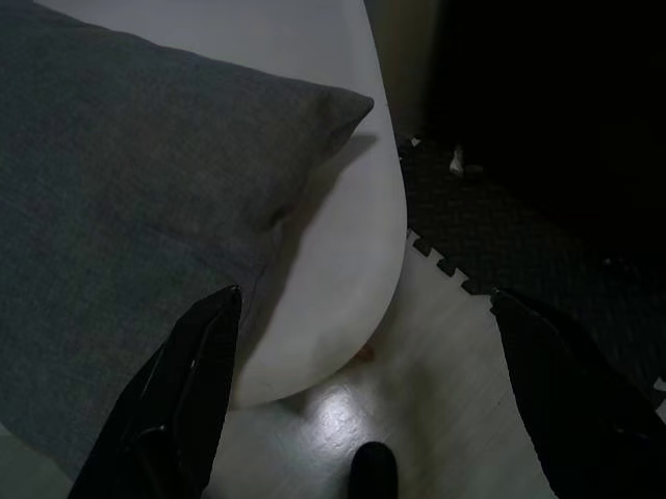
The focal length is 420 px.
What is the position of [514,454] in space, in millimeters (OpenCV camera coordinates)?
(276, 321, 641)

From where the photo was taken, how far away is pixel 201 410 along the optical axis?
80mm

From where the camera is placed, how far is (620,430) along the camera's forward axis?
6.5 centimetres

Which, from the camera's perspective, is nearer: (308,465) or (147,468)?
(147,468)

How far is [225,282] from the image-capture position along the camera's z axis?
24.4 cm

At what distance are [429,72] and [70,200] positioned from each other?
0.705 metres

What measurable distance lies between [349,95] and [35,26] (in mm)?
207

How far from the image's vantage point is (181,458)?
7.0 cm

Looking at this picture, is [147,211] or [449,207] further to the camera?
[449,207]

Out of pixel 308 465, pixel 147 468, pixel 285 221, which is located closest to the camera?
pixel 147 468

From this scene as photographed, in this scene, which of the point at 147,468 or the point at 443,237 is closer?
the point at 147,468

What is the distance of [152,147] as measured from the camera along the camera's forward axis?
231mm

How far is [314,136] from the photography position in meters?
0.270

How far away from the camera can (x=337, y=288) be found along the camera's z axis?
0.326 meters

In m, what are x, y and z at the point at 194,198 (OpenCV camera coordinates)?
(-0.077, -0.026, 0.232)

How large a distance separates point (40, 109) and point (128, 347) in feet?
0.468

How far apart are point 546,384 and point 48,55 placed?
0.307 m

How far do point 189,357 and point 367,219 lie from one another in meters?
0.266

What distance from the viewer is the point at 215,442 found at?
0.088 m

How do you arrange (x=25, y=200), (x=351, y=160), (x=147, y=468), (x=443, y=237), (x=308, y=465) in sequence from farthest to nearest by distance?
(x=443, y=237) → (x=308, y=465) → (x=351, y=160) → (x=25, y=200) → (x=147, y=468)

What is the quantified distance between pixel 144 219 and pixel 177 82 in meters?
0.086

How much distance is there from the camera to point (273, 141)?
0.821ft

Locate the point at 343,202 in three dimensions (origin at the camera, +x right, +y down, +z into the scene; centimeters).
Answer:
(0.9, -3.5, 34.4)
